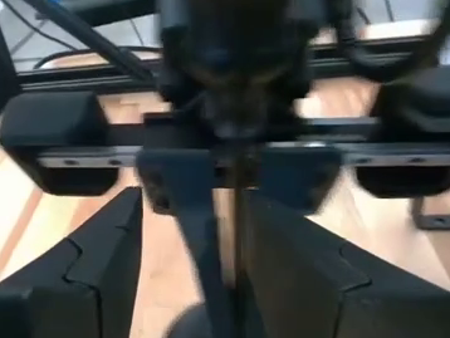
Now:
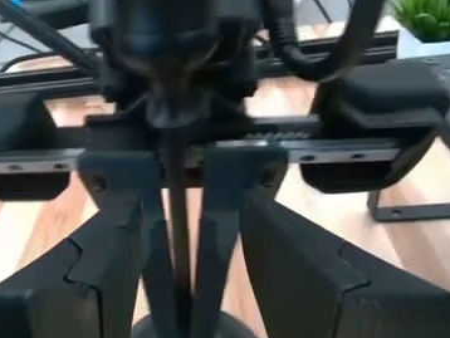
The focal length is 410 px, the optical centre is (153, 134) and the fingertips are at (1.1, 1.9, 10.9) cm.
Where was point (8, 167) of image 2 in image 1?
[64, 162]
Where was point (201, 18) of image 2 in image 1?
[275, 25]
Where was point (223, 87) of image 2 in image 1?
[279, 88]
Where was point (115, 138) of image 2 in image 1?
[170, 137]
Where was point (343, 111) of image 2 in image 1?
[405, 114]
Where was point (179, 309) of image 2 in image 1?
[233, 305]
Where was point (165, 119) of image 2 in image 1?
[233, 125]
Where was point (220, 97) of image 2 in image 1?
[275, 98]
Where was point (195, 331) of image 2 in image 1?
[250, 329]
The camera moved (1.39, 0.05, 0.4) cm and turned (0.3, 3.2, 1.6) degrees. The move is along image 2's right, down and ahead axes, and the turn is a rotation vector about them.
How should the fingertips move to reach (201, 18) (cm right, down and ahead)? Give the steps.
Same point in image 1: (275, 25)
Lens distortion: small
Corrected for the turn = (275, 25) rotated by (-0.3, -3.2, -1.6) degrees = (247, 26)
Parallax in x = 247 - 201 = 46 px
Pixels from centre = 247 - 153 = 94 px
Depth = (focal length * move right - pixels from centre * move ahead) / parallax = (410 * 1.39 - 94 * 0.4) / 46 = (569.9 - 37.6) / 46 = 532.3 / 46 = 11.6 cm
Right of the camera = (x - centre x) * depth / focal length = (201 - 153) * 11.6 / 410 = 1.4 cm
Down from the camera = (y - centre y) * depth / focal length = (18 - 134) * 11.6 / 410 = -3.3 cm
Offset = (right, down, depth) - fingertips = (1.4, -3.3, 11.6) - (1.1, 1.9, 10.9) = (0.3, -5.2, 0.7) cm
If I closed now, would that point be between the fingertips? no
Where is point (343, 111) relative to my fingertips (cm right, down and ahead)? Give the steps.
Same point in image 1: (405, 114)
Lens distortion: small
Corrected for the turn = (405, 114) rotated by (-0.3, -3.2, -1.6) degrees = (374, 110)
Parallax in x = 374 - 343 = 31 px
Pixels from centre = 374 - 153 = 221 px
Depth = (focal length * move right - pixels from centre * move ahead) / parallax = (410 * 1.39 - 221 * 0.4) / 31 = (569.9 - 88.4) / 31 = 481.5 / 31 = 15.5 cm
Right of the camera = (x - centre x) * depth / focal length = (343 - 153) * 15.5 / 410 = 7.2 cm
Down from the camera = (y - centre y) * depth / focal length = (111 - 134) * 15.5 / 410 = -0.9 cm
Offset = (right, down, depth) - fingertips = (7.2, -0.9, 15.5) - (1.1, 1.9, 10.9) = (6.1, -2.8, 4.6) cm
If I closed now, would that point be between the fingertips? no
